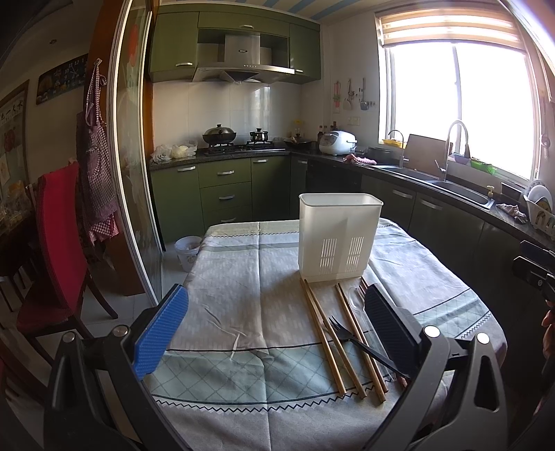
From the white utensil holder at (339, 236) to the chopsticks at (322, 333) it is 16.1cm.
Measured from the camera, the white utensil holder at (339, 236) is 35.0cm away.
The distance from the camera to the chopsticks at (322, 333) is 27.9cm.
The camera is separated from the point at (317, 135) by 216.1cm.
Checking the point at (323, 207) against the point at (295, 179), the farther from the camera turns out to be the point at (295, 179).
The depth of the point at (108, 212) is 87.2cm.
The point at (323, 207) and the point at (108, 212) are 110.4cm apart.
